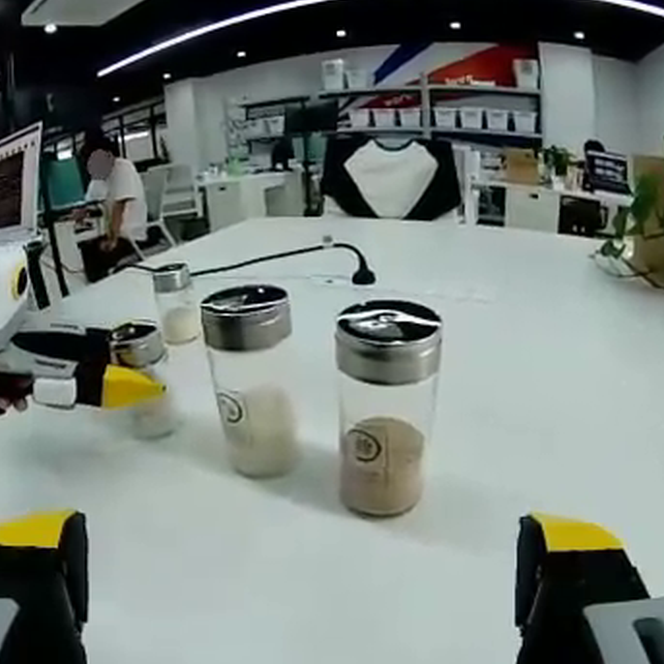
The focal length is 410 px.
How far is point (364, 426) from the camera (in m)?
0.20
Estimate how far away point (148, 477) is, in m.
0.27
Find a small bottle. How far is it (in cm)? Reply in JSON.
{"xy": [390, 341], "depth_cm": 17.9}
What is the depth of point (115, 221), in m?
2.22
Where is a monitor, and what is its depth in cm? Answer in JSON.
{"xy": [2, 171], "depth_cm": 67.4}
